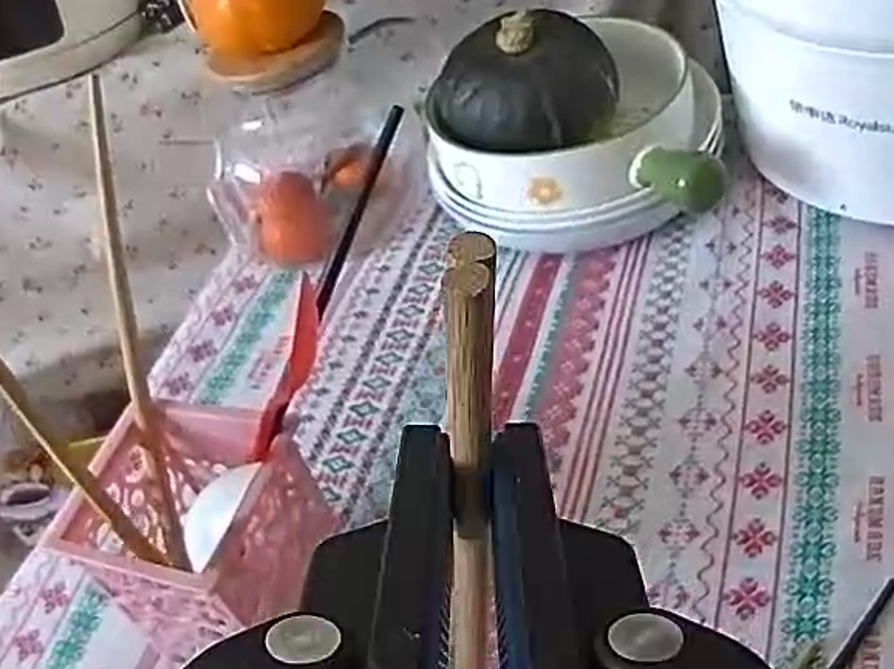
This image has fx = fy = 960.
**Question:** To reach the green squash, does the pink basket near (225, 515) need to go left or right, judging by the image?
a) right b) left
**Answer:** a

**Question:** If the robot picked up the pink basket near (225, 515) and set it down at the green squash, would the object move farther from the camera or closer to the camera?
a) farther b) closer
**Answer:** a

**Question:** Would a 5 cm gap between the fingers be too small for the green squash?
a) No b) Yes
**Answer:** b

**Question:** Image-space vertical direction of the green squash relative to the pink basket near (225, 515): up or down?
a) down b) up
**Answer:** b

